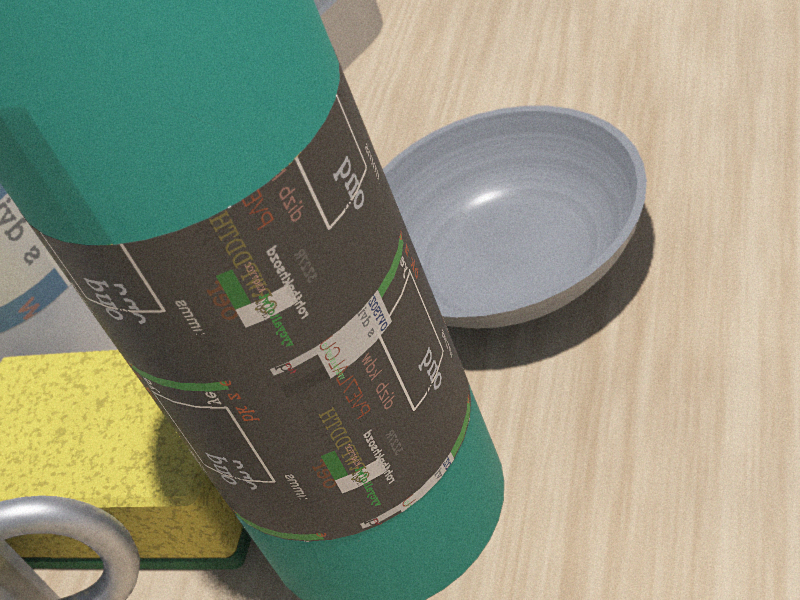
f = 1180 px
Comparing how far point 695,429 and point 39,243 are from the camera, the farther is point 39,243.
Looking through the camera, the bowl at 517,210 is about 425 mm away.
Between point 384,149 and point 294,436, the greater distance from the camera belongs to point 384,149.
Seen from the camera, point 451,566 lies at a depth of 329 mm.
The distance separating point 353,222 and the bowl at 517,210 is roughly 179 mm.
